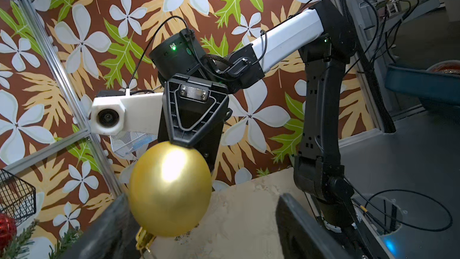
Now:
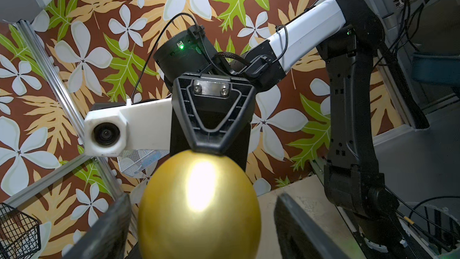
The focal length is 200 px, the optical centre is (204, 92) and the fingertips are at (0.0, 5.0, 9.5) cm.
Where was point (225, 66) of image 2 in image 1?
[212, 66]
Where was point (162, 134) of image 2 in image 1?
[153, 122]
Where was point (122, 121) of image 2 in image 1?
[122, 109]
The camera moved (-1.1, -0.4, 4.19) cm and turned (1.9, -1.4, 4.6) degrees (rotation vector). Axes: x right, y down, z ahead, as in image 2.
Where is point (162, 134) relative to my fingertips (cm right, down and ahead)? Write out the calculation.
Same point in image 1: (153, 122)
Lens distortion: small, but non-square pixels can throw off triangulation
Estimated depth ~ 18.6 cm
Right of the camera ~ -3.9 cm
Down from the camera ~ 3.6 cm
From the fingertips = (right, down, depth) - fingertips = (-3.9, 3.6, 18.6) - (0.0, 5.0, 9.5) = (-3.9, -1.4, 9.1) cm
If I closed now, would that point be between the fingertips? no
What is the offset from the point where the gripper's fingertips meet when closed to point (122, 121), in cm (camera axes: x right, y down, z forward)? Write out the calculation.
Same point in image 1: (122, 109)
Lens distortion: small
Without the rotation = (122, 109) rotated by (-1.9, 1.4, -4.6) degrees = (129, 122)
Shift in x = 129 - 122 = 7 px, too small to triangulate
Estimated depth ~ 16.9 cm
Right of the camera ~ -6.9 cm
Down from the camera ~ 2.3 cm
From the fingertips = (right, down, depth) - fingertips = (-6.9, 2.3, 16.9) - (0.0, 5.0, 9.5) = (-6.9, -2.7, 7.4) cm
If I closed now, would that point be between the fingertips? no
